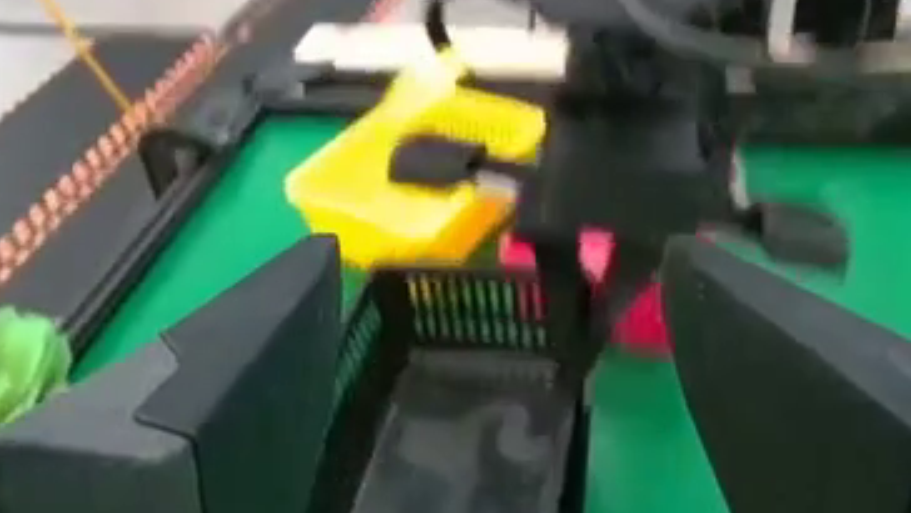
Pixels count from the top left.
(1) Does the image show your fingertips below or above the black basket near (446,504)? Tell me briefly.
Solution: The fingertips appear above the black basket near (446,504) in the image.
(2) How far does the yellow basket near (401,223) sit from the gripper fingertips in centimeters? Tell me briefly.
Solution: Close to 37.1 centimetres.
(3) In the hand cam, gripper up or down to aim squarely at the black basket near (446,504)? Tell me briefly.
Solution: Down in the wrist-cam view.
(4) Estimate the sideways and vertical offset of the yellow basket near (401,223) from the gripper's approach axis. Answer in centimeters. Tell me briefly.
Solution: Move 2.4 centimetres left and 15.3 centimetres down.
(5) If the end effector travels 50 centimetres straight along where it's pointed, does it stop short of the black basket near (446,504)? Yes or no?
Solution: No.
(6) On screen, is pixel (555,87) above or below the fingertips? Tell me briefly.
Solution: Pixel (555,87) appears above the fingertips in the picture.
